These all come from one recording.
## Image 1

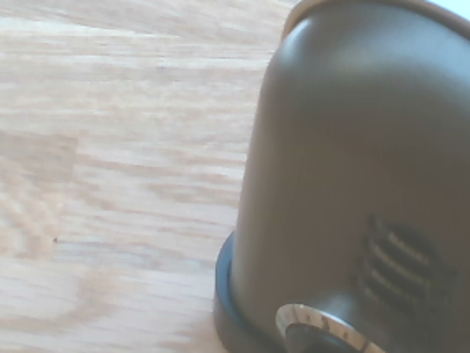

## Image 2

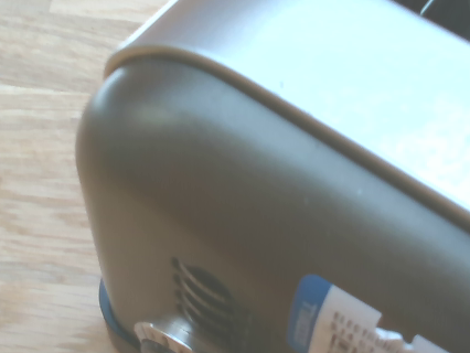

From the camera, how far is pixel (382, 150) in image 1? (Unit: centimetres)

approx. 19.7 centimetres

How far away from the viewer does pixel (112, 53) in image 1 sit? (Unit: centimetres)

approx. 40.3 centimetres

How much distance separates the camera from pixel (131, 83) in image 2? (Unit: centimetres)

approx. 14.6 centimetres

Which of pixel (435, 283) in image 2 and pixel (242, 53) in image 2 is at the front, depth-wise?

pixel (435, 283) in image 2

